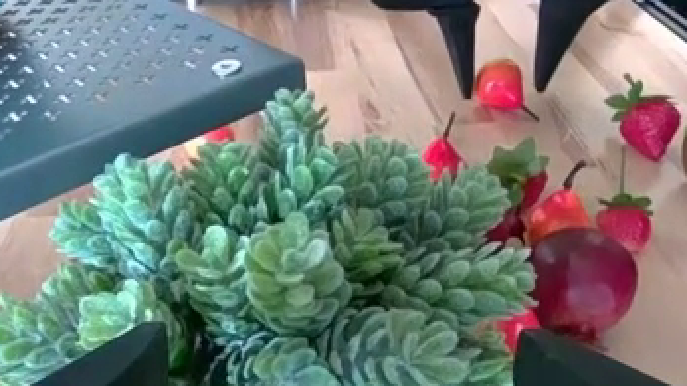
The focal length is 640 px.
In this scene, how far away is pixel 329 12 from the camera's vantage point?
26.07 inches

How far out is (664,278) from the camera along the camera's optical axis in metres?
0.34

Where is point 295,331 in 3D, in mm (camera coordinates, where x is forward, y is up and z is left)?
(128, -28, 10)

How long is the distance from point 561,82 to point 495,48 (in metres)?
0.08

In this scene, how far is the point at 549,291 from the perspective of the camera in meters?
0.28

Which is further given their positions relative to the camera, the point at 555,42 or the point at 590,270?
the point at 555,42

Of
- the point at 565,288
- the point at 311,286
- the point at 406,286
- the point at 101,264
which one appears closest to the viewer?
the point at 311,286

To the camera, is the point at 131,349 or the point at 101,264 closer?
the point at 131,349

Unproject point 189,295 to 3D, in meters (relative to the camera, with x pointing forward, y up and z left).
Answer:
(0.140, -0.023, 0.035)

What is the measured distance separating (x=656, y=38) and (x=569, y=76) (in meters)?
0.12

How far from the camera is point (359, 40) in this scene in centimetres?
60.0

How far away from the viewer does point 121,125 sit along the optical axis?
7.20 inches

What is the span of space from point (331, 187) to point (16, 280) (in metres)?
0.27

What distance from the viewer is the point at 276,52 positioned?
221 millimetres

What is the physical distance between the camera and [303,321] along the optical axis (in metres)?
0.12

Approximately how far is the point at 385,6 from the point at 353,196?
11.15 inches

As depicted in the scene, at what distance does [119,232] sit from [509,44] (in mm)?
499

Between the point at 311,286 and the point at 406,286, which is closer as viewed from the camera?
the point at 311,286

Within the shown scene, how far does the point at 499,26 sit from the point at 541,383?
55.9 cm

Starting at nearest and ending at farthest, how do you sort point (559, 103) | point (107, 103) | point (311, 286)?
1. point (311, 286)
2. point (107, 103)
3. point (559, 103)

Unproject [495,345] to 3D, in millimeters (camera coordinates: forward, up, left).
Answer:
(159, -38, -37)

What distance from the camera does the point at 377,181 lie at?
0.530 ft

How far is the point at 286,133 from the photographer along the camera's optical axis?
6.65 inches
